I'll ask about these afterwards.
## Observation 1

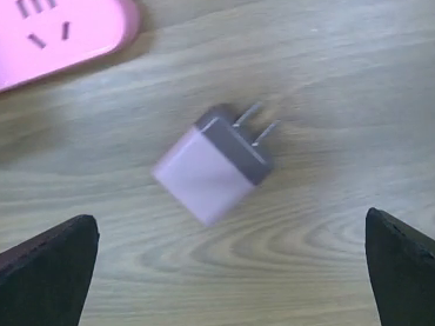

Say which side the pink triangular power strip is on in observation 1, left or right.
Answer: left
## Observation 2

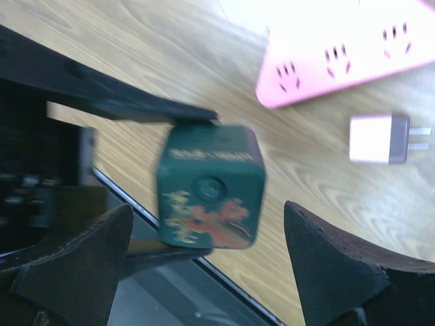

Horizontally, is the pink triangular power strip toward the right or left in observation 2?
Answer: right
